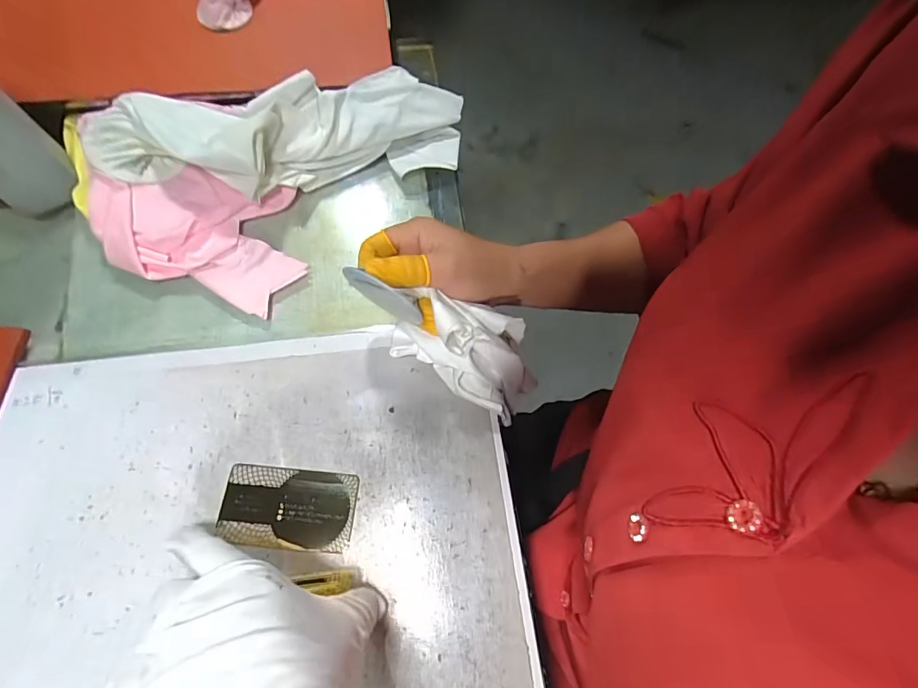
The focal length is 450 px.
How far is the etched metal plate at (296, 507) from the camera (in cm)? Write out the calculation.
Edges: (221, 502), (354, 515)
Physical size ≈ 8.7 cm
Size in the image = √((354 - 221)² + (515 - 502)²) = 134 px
Distance = focal length · physical size / size in the image = 450 · 8.7 / 134 = 29.2 cm
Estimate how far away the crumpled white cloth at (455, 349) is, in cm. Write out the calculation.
Edges: (402, 291), (526, 367)
Physical size ≈ 10.5 cm
Size in the image = √((526 - 402)² + (367 - 291)²) = 145 px
Distance = focal length · physical size / size in the image = 450 · 10.5 / 145 = 32.6 cm
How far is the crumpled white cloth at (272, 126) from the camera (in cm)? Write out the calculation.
Edges: (84, 155), (463, 107)
Physical size ≈ 32.5 cm
Size in the image = √((463 - 84)² + (155 - 107)²) = 382 px
Distance = focal length · physical size / size in the image = 450 · 32.5 / 382 = 38.3 cm
